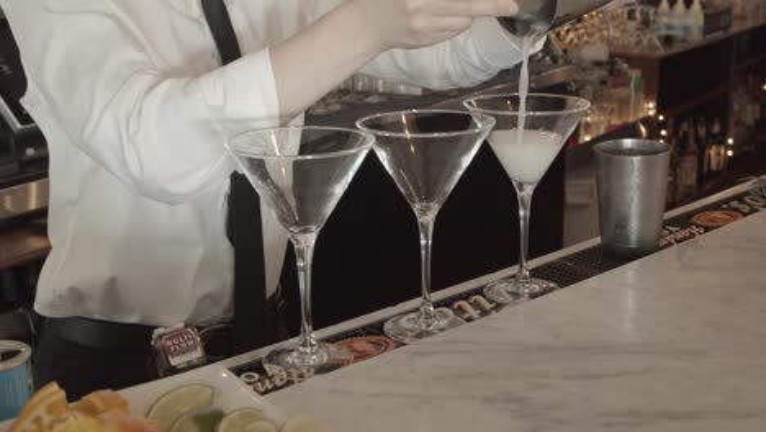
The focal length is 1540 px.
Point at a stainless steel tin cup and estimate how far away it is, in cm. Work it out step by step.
Position in the image: (632, 195)
Opposite edges: (629, 256), (634, 139)
Size in the image = √((634 − 629)² + (256 − 139)²) = 117 px
Physical size ≈ 12.3 cm
Depth = focal length × physical size / size in the image = 1540 × 12.3 / 117 = 161.9 cm
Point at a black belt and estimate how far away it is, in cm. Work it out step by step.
Position in the image: (141, 333)
Opposite edges: (48, 331), (280, 318)
Size in the image = √((280 − 48)² + (331 − 318)²) = 232 px
Physical size ≈ 24.7 cm
Depth = focal length × physical size / size in the image = 1540 × 24.7 / 232 = 164.0 cm
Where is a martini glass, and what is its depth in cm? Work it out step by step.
Position in the image: (301, 208)
Opposite edges: (298, 126), (315, 369)
Size in the image = √((315 − 298)² + (369 − 126)²) = 244 px
Physical size ≈ 21.4 cm
Depth = focal length × physical size / size in the image = 1540 × 21.4 / 244 = 135.1 cm
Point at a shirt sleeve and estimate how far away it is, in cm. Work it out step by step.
Position in the image: (454, 59)
Opposite edges: (364, 72), (544, 41)
Size in the image = √((544 − 364)² + (72 − 41)²) = 183 px
Physical size ≈ 20.9 cm
Depth = focal length × physical size / size in the image = 1540 × 20.9 / 183 = 175.9 cm
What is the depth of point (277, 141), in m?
1.395
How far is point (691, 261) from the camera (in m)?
1.609
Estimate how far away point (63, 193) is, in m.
1.643
